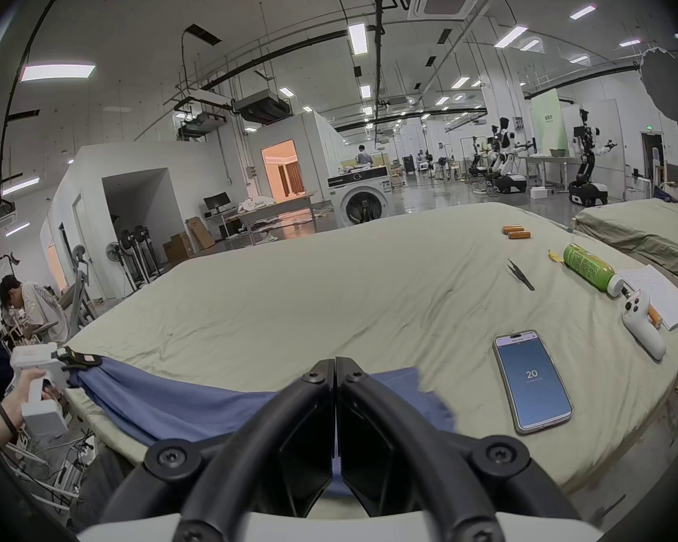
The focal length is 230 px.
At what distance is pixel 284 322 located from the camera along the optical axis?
486 millimetres

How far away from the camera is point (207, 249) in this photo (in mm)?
5344

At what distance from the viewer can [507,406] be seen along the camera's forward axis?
0.19 metres

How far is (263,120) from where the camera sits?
573.1 centimetres

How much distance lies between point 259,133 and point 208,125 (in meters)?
1.75

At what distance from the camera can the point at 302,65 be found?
5.95 metres

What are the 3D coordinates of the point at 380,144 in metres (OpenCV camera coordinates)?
(1.548, -4.631, 7.660)

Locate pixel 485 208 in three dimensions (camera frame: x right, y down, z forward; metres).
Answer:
(0.703, -0.292, 0.951)

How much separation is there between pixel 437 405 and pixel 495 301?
235 mm

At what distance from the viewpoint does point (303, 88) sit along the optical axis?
7.41 metres

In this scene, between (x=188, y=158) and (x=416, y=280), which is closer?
(x=416, y=280)

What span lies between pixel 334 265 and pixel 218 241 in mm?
6375

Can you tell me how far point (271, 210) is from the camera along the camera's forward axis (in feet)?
7.38

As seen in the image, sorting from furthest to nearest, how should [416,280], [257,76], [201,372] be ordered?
[257,76] > [416,280] > [201,372]

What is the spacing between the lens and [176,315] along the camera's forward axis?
624 mm

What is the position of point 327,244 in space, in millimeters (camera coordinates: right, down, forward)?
(-50, -111, 964)

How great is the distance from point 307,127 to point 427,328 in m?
7.43

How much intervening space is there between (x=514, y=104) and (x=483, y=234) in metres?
7.39

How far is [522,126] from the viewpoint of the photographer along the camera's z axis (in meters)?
4.42

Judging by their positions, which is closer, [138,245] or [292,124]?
[138,245]

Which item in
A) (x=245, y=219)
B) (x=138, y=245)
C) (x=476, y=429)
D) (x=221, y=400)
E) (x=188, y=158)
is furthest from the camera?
(x=188, y=158)

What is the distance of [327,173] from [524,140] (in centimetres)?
612.0
